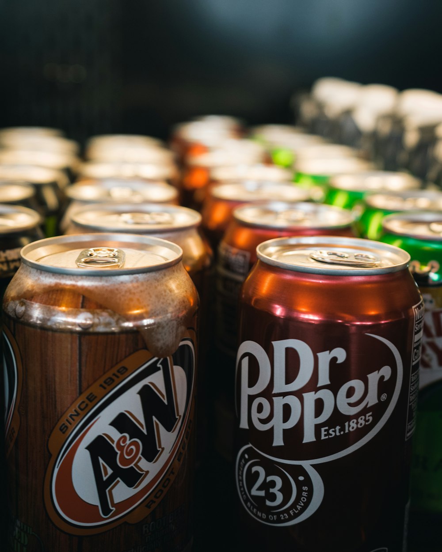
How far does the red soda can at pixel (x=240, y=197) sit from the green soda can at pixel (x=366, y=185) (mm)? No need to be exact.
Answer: 89
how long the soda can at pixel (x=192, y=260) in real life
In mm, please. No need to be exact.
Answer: 118
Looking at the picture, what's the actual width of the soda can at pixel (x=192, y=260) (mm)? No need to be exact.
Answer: 62
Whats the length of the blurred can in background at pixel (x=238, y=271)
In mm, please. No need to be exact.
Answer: 118
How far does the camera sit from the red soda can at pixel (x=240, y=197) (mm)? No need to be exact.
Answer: 507
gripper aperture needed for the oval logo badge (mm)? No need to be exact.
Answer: 47
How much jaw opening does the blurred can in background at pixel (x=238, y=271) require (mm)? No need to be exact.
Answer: 65
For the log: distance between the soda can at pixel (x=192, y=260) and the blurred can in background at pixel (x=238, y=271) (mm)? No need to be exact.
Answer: 28
